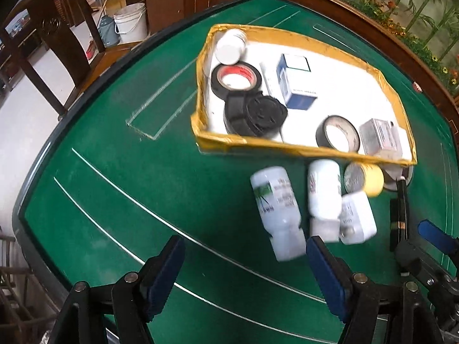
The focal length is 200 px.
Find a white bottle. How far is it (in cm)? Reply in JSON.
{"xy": [276, 200], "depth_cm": 15.9}
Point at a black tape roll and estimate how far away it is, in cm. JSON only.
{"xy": [242, 68], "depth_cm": 21.1}
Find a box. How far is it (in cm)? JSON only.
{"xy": [295, 78], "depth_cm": 19.6}
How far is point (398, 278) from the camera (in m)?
0.19
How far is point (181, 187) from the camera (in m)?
0.18
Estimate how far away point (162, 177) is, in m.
0.18
